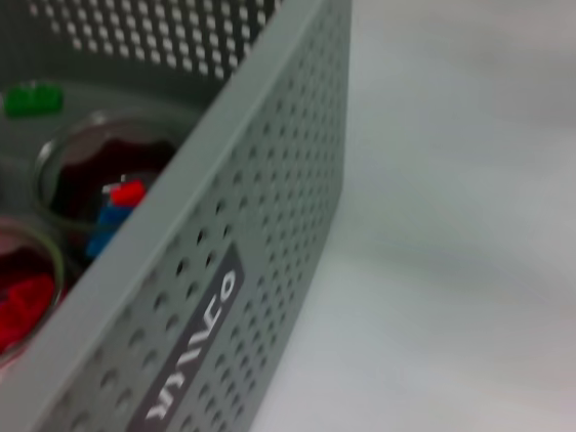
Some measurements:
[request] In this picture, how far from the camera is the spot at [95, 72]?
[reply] 36.9 centimetres
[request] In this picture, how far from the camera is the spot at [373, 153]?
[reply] 34.1 centimetres
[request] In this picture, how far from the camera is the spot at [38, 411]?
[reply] 10.0 centimetres
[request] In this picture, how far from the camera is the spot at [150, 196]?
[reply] 12.6 centimetres
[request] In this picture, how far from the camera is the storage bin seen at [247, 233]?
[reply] 18.1 centimetres
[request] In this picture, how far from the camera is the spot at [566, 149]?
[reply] 33.5 centimetres
